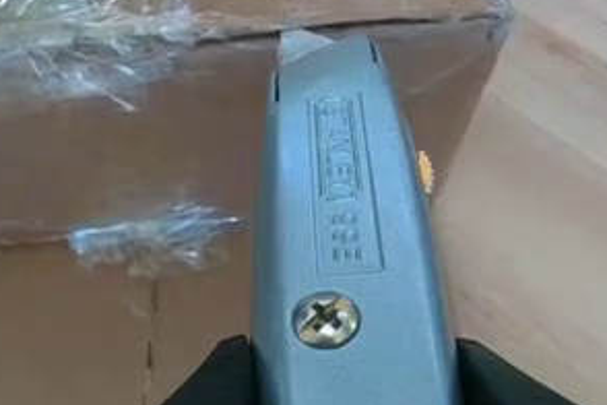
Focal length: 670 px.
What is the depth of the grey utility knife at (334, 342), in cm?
9.1
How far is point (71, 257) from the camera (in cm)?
24.4
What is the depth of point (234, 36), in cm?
15.8
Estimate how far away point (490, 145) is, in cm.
25.9
